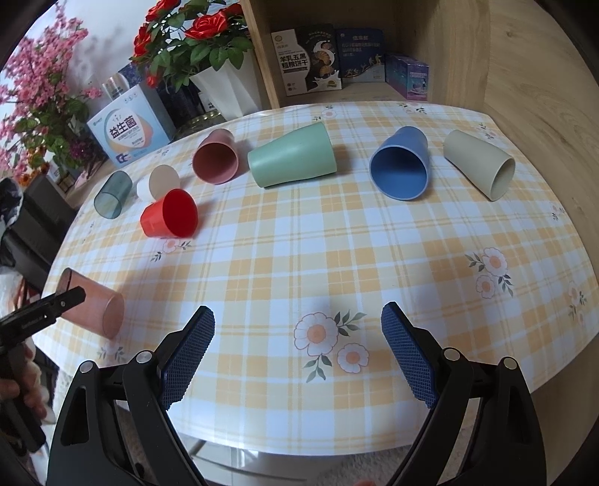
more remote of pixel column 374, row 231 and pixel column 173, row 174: Pixel column 173, row 174.
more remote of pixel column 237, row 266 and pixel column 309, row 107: Pixel column 309, row 107.
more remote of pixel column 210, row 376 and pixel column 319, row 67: Pixel column 319, row 67.
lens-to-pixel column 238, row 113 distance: 0.47 m.
